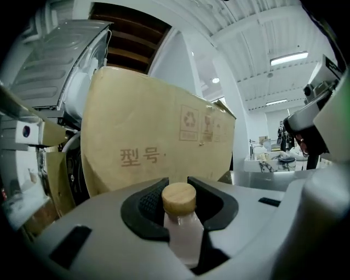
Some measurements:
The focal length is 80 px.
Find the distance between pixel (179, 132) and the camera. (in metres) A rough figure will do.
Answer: 0.15
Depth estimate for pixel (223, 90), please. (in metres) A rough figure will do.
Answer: 1.17
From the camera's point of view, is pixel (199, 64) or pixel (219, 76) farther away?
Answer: pixel (199, 64)
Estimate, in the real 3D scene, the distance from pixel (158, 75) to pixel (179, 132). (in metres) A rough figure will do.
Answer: 1.53
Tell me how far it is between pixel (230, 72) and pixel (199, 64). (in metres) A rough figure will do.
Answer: 1.69
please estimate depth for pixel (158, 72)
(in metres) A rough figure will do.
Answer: 1.17
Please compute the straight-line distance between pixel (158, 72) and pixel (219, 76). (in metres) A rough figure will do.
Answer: 1.11
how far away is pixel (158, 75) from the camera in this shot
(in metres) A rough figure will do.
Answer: 1.18
